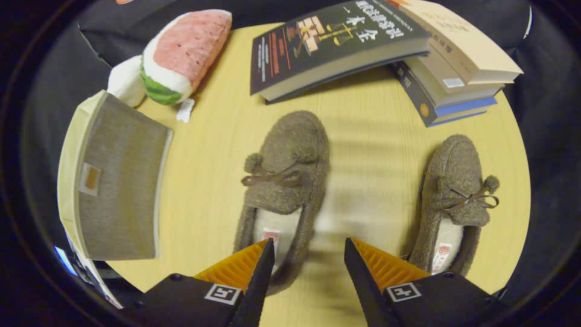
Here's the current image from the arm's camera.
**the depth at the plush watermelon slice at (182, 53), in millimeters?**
246 millimeters

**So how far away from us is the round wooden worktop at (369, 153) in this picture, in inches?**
10 inches

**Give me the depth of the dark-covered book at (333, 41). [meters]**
0.21 meters

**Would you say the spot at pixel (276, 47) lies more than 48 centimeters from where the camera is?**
no

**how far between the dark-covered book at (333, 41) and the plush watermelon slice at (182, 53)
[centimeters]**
26 centimeters

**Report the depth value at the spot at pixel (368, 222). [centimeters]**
21 centimeters

